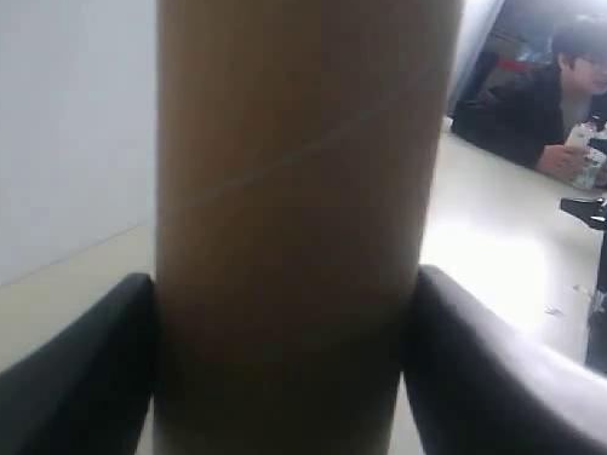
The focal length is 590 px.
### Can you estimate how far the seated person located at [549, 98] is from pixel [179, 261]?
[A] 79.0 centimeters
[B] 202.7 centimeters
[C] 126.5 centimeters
[B]

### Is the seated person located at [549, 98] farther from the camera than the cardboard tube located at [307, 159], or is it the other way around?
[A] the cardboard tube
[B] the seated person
[B]

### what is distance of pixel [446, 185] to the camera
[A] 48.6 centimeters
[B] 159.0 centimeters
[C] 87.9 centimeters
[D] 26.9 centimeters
[B]

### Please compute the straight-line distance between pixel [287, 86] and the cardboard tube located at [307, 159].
1.1 centimeters

